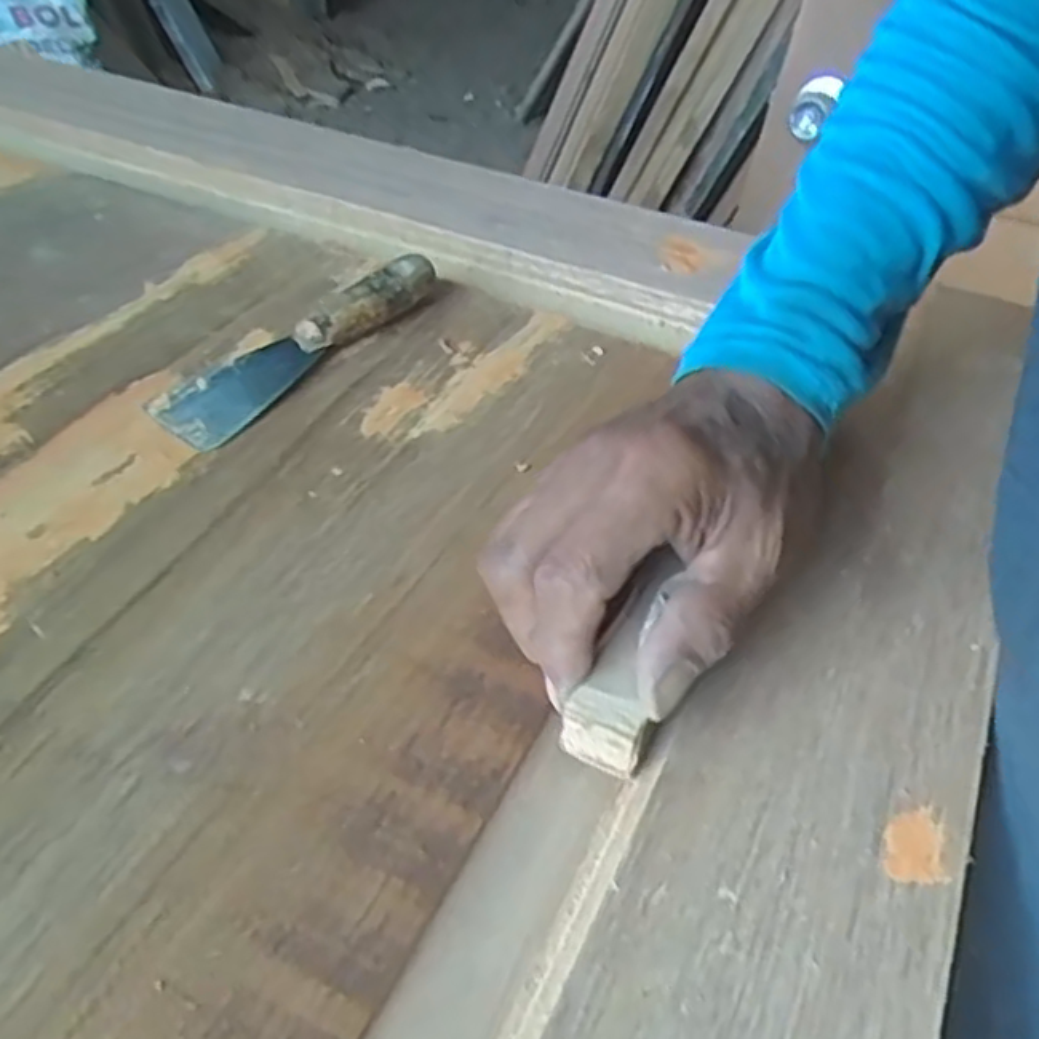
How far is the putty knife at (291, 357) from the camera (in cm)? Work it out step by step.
Opposite edges: (171, 433), (435, 272)
Real span across the view: about 14.9 cm
Span in pixels = sqrt((435 - 171)^2 + (433 - 272)^2) = 309 px
Focal length: about 950 px
Depth = focal length * real span / span in pixels = 950 * 14.9 / 309 = 45.8 cm
